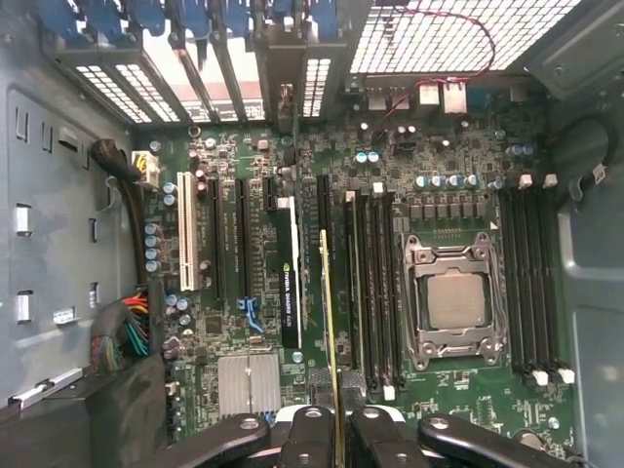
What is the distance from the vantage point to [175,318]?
28.6cm

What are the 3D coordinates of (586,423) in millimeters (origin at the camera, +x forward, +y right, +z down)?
(290, 210, 140)

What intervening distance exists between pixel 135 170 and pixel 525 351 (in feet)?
1.027

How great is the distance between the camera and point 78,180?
0.216m

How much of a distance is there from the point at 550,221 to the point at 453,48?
0.530 ft

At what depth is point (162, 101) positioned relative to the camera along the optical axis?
250 millimetres

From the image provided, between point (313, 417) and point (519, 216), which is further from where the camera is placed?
point (519, 216)

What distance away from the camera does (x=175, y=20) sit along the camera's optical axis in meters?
0.182

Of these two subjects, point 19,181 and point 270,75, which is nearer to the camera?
point 19,181

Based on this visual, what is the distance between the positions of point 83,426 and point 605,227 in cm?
33.4

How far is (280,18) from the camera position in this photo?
187 millimetres

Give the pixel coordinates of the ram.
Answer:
(329, 293)

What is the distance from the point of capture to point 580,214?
289 millimetres

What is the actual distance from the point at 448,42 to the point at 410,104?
0.063 metres

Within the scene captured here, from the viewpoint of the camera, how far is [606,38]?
0.685ft

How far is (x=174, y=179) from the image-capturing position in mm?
292

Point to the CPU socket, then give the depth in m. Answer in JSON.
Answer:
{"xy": [458, 303], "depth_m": 0.291}

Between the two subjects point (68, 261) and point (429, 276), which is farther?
point (429, 276)

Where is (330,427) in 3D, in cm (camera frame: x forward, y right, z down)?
(10.1, 0.5, 4.9)
